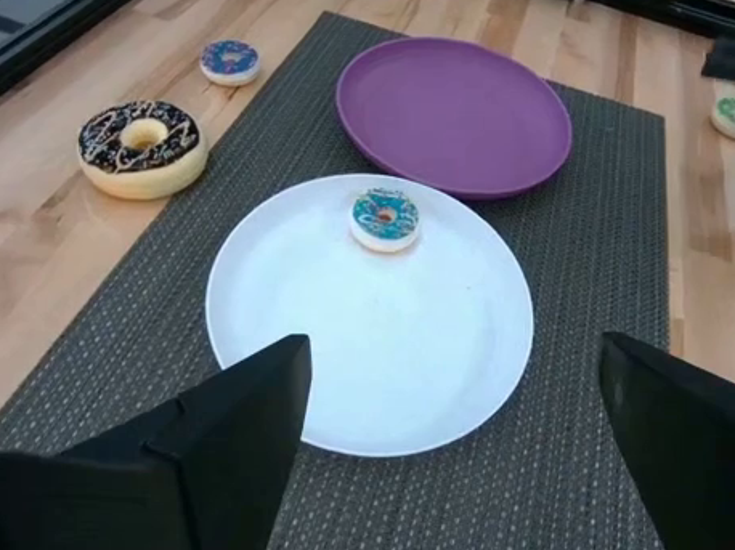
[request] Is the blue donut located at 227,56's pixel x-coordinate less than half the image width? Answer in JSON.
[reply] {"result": "yes"}
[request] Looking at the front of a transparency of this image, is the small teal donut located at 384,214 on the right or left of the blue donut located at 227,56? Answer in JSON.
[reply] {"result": "right"}
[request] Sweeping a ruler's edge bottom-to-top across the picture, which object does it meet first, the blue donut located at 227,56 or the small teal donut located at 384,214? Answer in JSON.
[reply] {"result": "the small teal donut"}
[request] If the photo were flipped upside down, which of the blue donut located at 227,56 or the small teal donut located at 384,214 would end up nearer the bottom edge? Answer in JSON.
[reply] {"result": "the blue donut"}
